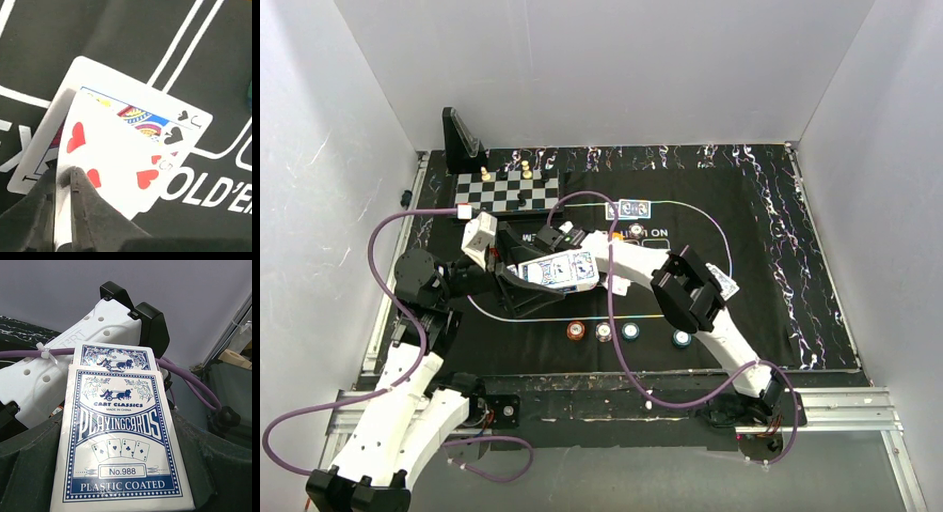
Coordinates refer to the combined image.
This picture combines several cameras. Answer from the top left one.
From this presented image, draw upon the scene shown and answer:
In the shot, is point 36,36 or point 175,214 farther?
point 175,214

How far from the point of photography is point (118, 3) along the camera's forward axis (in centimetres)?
12.4

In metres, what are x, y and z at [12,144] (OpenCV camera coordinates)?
(-0.043, 0.007, 0.129)

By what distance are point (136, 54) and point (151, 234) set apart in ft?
0.256

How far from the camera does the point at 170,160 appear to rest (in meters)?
0.176

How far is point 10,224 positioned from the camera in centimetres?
8.2

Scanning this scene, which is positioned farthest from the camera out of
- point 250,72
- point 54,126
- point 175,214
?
point 175,214

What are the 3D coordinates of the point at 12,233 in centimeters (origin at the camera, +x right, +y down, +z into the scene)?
(-2.6, 2.5, 7.7)

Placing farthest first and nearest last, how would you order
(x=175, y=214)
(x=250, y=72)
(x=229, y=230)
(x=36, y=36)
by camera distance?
1. (x=229, y=230)
2. (x=175, y=214)
3. (x=250, y=72)
4. (x=36, y=36)

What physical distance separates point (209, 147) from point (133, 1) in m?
0.098

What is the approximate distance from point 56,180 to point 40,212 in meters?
0.034

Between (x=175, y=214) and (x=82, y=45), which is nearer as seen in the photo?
(x=82, y=45)

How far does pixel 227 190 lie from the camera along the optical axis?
0.757ft

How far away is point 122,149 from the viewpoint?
5.97 inches

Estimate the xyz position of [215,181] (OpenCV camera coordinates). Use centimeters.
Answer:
(5.2, 3.3, 21.8)

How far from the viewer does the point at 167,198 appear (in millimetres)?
202

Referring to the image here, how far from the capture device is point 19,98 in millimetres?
121

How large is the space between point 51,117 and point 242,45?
0.307 ft

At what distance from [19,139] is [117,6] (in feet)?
0.197

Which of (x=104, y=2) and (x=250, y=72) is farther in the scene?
(x=250, y=72)

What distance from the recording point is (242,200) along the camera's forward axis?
0.815ft

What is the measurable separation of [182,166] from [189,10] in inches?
3.29

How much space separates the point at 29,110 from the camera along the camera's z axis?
0.126 meters
